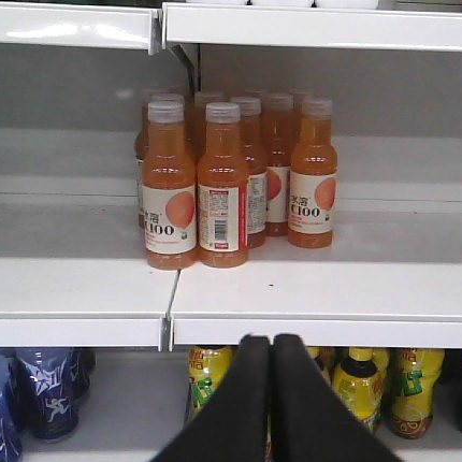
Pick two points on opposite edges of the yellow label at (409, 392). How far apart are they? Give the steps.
Real span ≈ 5.7 cm
Endpoints: (393, 391), (432, 394)
Span in pixels = √((432 − 393)² + (394 − 391)²) = 39 px
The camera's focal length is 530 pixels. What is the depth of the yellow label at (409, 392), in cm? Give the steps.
Distance from the camera = focal length × real span / span in pixels = 530 × 5.7 / 39 = 77.5 cm
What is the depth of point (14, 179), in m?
0.839
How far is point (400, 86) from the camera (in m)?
0.813
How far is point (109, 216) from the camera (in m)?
0.813
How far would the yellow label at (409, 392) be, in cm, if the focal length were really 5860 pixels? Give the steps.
Distance from the camera = focal length × real span / span in pixels = 5860 × 5.7 / 39 = 856.5 cm
